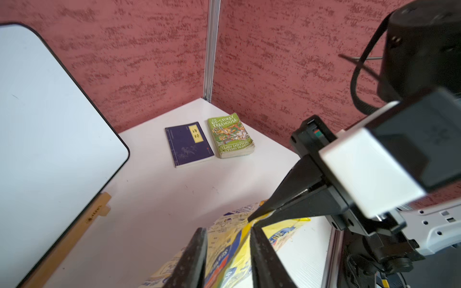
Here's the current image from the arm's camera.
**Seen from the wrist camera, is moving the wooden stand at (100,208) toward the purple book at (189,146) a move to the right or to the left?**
Right.

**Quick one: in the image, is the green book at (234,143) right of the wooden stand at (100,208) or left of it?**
Right.

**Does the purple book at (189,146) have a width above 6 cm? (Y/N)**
Y.

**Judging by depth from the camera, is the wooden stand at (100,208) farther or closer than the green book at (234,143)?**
Closer.

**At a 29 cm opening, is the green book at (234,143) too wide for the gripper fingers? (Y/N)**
N.

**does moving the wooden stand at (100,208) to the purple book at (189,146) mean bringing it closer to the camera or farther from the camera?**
Farther.

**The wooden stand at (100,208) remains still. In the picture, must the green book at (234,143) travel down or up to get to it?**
Down.

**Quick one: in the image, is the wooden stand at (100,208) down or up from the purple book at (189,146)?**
Down.

